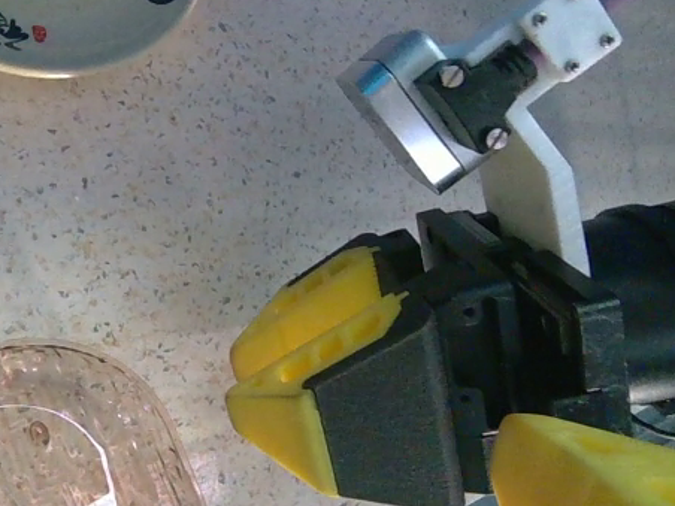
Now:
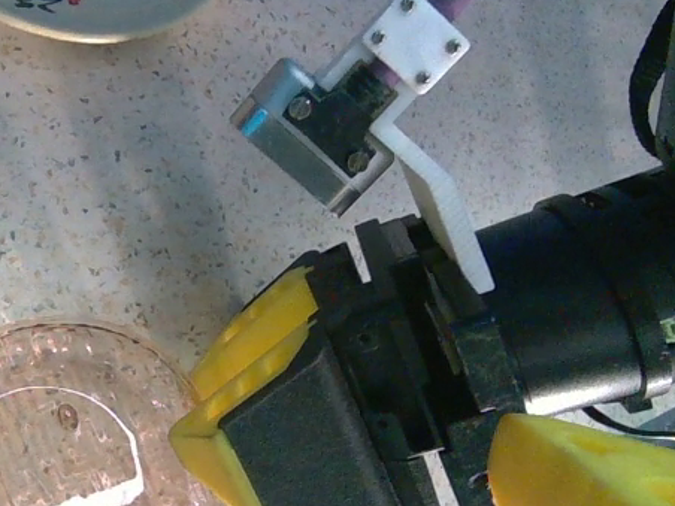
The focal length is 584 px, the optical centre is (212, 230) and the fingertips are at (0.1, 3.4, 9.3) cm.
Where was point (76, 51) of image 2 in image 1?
[43, 85]
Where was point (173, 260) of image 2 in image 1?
[141, 280]
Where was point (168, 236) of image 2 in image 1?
[135, 258]
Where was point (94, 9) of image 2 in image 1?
[60, 45]
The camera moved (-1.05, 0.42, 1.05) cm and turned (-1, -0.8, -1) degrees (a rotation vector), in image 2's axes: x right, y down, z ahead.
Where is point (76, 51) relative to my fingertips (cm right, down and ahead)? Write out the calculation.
Match in image 1: (43, 85)
Lens distortion: small
With the camera's turn undone = (43, 85) rotated by (1, 0.8, 1) degrees = (54, 72)
Parallax in x = 54 - 76 = -22 px
Pixels from centre = 54 - 212 = -158 px
Depth = (focal length * move right - pixels from centre * move ahead) / parallax = (584 * (-1.05) - (-158) * 1.05) / (-22) = (-613.2 - (-165.9)) / (-22) = -447.3 / (-22) = 20.3 cm
Right of the camera = (x - centre x) * depth / focal length = (76 - 212) * 20.3 / 584 = -4.7 cm
Down from the camera = (y - centre y) * depth / focal length = (51 - 230) * 20.3 / 584 = -6.2 cm
Offset = (right, down, depth) - fingertips = (-4.7, -6.2, 20.3) - (0.1, 3.4, 9.3) = (-4.8, -9.6, 11.0) cm
Is that point where the fingertips would close? no
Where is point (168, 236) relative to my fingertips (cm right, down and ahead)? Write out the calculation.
Match in image 1: (135, 258)
Lens distortion: small
With the camera's turn undone = (135, 258) rotated by (1, 0.8, 1) degrees = (143, 246)
Parallax in x = 143 - 168 = -25 px
Pixels from centre = 143 - 212 = -69 px
Depth = (focal length * move right - pixels from centre * move ahead) / parallax = (584 * (-1.05) - (-69) * 1.05) / (-25) = (-613.2 - (-72.45)) / (-25) = -540.75 / (-25) = 21.6 cm
Right of the camera = (x - centre x) * depth / focal length = (168 - 212) * 21.6 / 584 = -1.6 cm
Down from the camera = (y - centre y) * depth / focal length = (236 - 230) * 21.6 / 584 = 0.2 cm
Offset = (right, down, depth) - fingertips = (-1.6, 0.2, 21.6) - (0.1, 3.4, 9.3) = (-1.7, -3.2, 12.3) cm
Is that point where the fingertips would close? no
